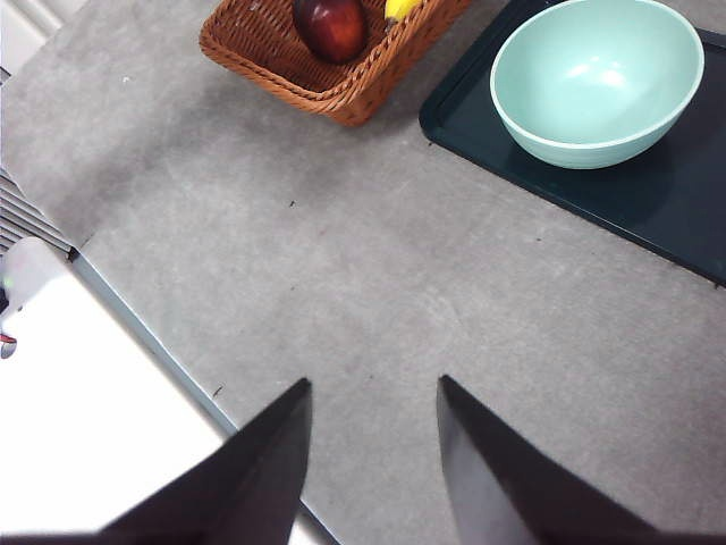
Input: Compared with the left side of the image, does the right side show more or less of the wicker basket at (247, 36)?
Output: less
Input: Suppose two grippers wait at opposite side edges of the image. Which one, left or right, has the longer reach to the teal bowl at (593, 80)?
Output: left
